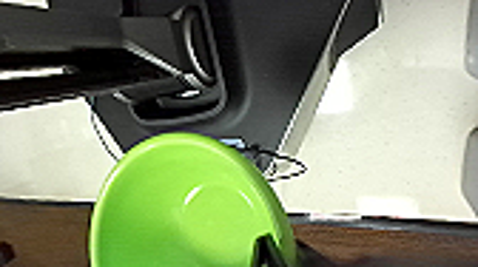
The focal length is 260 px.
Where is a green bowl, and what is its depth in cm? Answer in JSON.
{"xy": [186, 208], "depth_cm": 18.1}
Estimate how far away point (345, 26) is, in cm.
39.8
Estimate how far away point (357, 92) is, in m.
0.654
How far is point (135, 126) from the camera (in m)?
0.550
